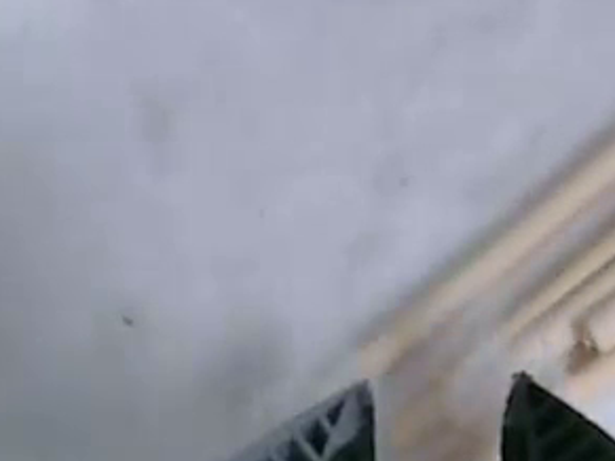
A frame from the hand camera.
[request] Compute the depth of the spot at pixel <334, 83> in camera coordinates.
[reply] approximately 6.4 inches
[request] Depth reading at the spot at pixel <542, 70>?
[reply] approximately 6.1 inches
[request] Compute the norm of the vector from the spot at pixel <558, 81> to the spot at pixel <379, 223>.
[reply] approximately 1.5 inches
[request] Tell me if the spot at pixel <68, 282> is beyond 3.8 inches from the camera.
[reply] yes
